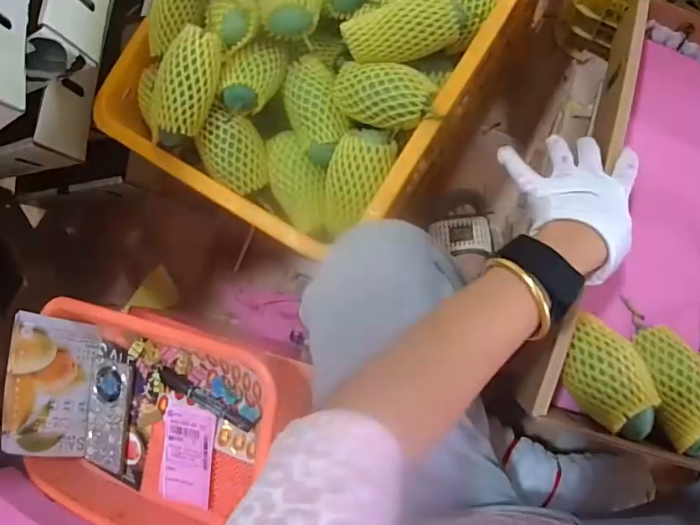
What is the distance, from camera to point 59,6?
0.452 meters

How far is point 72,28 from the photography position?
18.99 inches

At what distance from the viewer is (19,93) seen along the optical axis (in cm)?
41.5

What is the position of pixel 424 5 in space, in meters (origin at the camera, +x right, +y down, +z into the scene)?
(0.073, -0.266, 0.479)

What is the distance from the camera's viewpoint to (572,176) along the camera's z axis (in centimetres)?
36.6

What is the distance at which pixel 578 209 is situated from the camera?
328 mm

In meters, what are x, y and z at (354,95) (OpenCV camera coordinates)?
(0.003, -0.176, 0.522)

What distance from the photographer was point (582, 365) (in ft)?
1.311

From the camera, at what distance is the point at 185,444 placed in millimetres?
624

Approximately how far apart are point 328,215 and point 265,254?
29.2cm

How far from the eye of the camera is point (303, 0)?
1.638 feet

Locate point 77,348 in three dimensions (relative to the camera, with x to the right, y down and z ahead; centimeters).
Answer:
(-39.0, 12.0, 65.2)

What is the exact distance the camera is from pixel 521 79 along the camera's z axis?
836 millimetres

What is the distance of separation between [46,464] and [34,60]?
55.5cm
